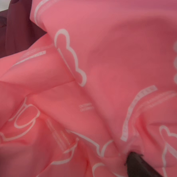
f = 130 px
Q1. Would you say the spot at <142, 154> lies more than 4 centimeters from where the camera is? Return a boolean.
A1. true

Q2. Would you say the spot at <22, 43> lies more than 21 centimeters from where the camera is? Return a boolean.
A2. false

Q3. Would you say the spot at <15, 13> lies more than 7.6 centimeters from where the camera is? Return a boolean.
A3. true

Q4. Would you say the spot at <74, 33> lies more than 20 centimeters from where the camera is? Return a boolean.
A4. false

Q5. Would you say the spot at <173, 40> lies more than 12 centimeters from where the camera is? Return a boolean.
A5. false

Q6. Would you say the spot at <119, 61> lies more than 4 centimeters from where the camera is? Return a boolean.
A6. true

